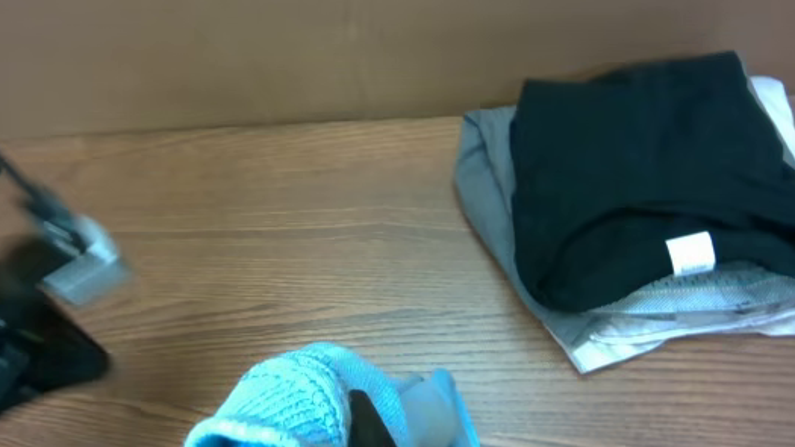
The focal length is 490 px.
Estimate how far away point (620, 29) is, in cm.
49.7
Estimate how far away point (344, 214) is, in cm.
59.9
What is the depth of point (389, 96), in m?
0.616
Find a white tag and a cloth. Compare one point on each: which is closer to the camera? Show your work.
White tag: at (689, 247), depth ≈ 34.6 cm
Cloth: at (645, 146), depth ≈ 38.2 cm
Compare the depths: 34.6 < 38.2
Closer: white tag
